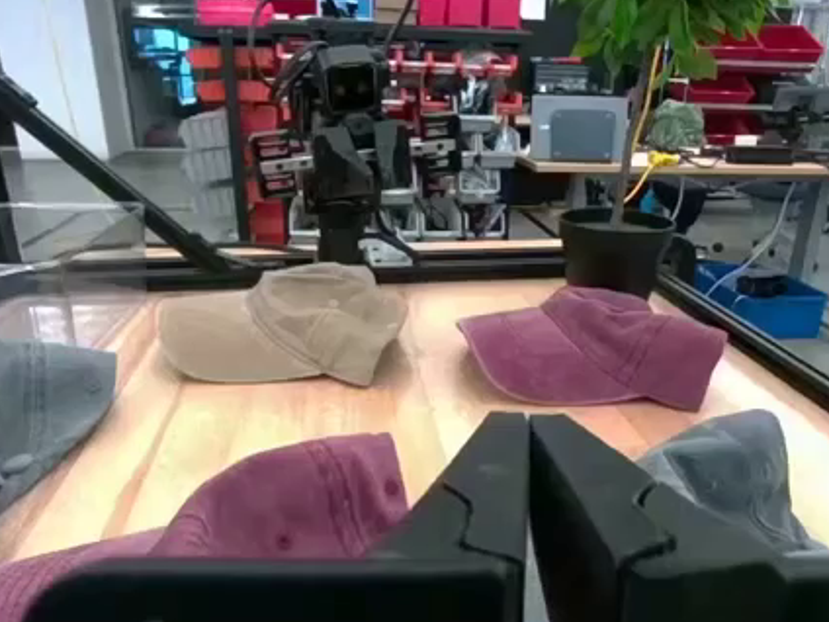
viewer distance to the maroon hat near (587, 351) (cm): 49.0
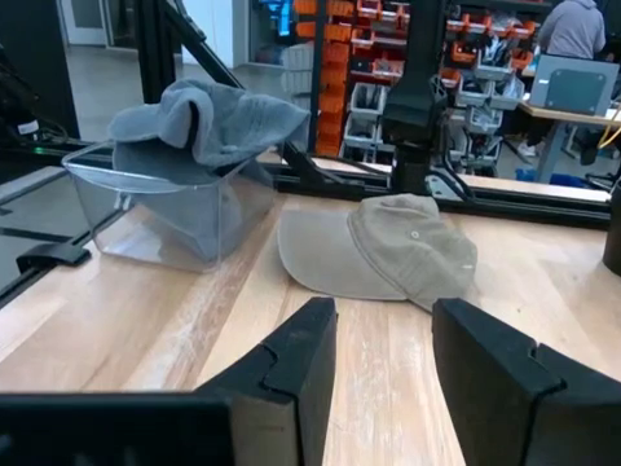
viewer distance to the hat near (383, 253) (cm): 40.4
